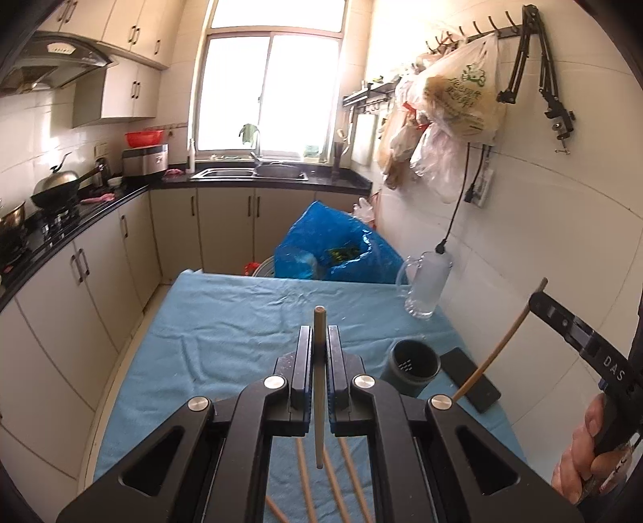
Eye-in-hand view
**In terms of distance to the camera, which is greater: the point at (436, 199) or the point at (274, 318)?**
The point at (436, 199)

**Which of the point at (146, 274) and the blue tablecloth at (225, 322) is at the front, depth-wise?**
The blue tablecloth at (225, 322)

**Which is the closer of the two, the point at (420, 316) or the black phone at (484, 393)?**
The black phone at (484, 393)

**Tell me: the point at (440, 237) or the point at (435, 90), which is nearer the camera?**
The point at (435, 90)

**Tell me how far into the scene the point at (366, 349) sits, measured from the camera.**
Approximately 468mm

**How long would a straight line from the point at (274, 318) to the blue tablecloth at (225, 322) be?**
Approximately 105mm

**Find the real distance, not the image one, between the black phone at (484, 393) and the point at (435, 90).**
Approximately 696mm

